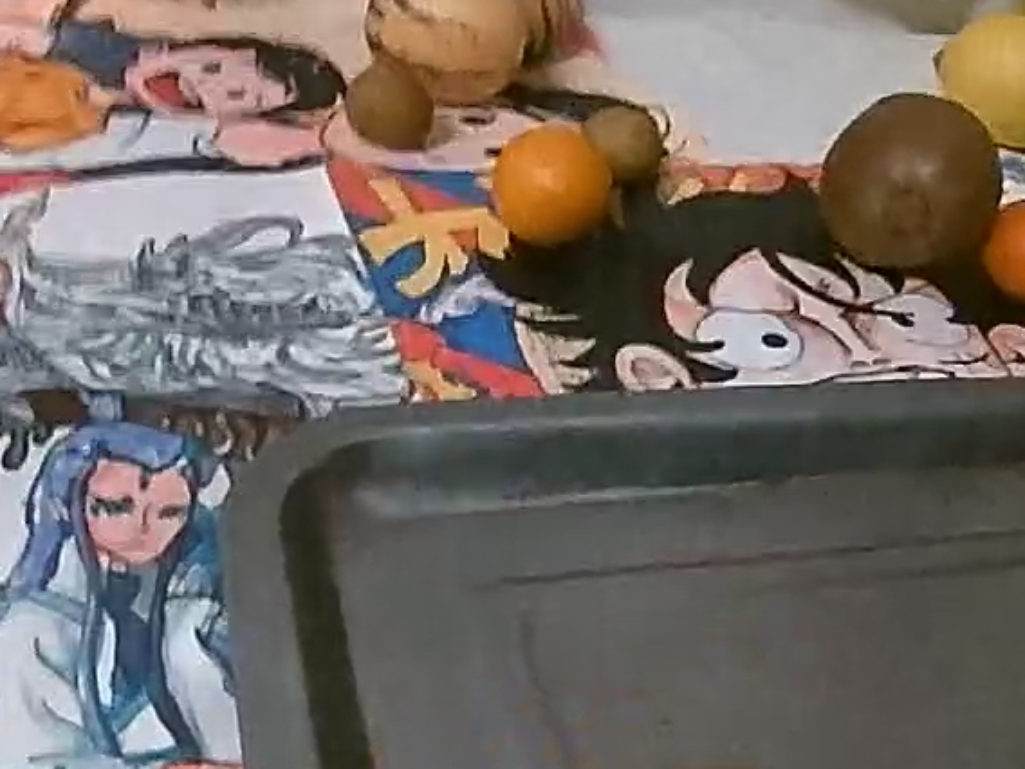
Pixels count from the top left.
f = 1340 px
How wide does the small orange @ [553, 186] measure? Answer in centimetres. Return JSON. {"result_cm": 3.3}
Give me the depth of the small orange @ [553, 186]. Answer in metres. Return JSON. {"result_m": 0.354}
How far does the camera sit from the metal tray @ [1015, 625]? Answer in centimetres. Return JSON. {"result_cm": 27.2}
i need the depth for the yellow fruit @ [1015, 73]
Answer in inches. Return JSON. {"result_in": 18.6}
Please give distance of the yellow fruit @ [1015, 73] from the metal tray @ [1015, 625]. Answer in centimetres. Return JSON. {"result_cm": 29.3}
